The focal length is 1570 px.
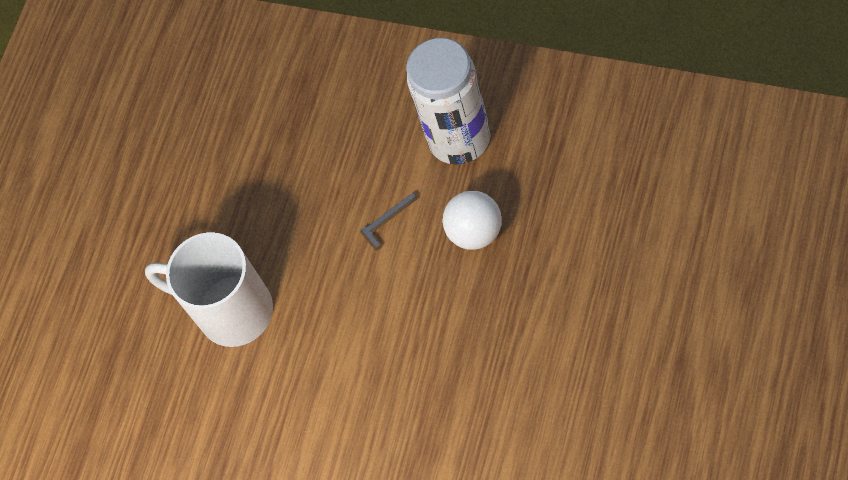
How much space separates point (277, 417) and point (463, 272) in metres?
0.226

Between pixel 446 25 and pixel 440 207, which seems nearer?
pixel 440 207

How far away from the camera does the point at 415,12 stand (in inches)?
98.94

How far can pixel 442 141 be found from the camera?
4.984 feet

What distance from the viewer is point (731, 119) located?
154.2cm

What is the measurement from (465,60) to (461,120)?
67mm

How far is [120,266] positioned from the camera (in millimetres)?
1581

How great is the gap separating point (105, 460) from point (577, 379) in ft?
1.496

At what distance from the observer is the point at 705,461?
4.630ft

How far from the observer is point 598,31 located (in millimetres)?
2448

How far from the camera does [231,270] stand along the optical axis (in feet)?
5.049

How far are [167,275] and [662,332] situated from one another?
0.463 meters

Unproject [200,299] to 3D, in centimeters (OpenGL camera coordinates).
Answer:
(-21.9, -5.8, -154.2)

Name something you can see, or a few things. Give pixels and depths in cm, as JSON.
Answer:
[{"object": "ball", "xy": [472, 220], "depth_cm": 148.2}, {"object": "hex key", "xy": [385, 219], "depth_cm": 154.8}]

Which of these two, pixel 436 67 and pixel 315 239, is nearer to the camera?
pixel 436 67

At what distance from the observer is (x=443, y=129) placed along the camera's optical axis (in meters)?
1.494

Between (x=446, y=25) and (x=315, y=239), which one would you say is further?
(x=446, y=25)

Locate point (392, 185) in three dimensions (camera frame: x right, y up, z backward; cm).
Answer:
(-3.1, 5.4, -157.0)
